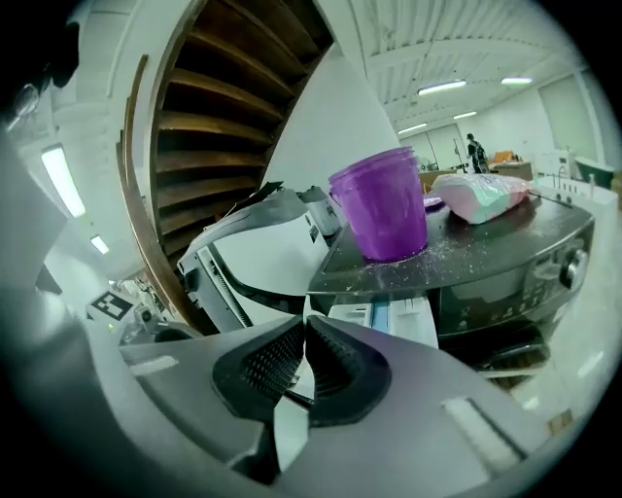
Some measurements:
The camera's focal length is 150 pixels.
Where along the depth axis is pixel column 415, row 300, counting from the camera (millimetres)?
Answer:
185mm
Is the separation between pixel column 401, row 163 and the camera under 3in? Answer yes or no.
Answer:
no
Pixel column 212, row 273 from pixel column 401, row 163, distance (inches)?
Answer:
25.2in
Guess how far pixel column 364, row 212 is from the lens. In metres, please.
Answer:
0.219m
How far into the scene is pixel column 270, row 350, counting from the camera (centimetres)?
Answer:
7.0cm
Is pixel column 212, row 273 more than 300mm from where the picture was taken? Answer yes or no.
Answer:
yes
